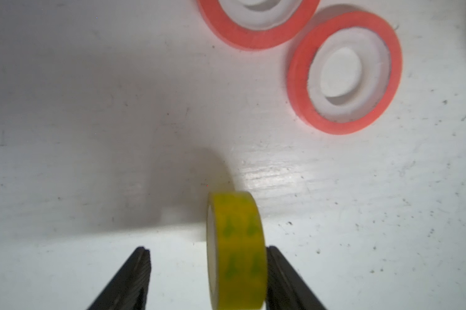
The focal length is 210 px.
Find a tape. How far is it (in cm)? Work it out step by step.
Pixel: (358, 30)
Edge pixels: (298, 47), (394, 95)
Size in pixels = √((394 − 298)² + (95 − 47)²) = 107 px
True size ≈ 5.2 cm
Depth = focal length × true size / size in pixels = 210 × 5.2 / 107 = 10.2 cm
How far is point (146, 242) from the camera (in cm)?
11.6
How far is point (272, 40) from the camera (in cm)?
9.0
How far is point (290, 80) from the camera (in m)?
0.098
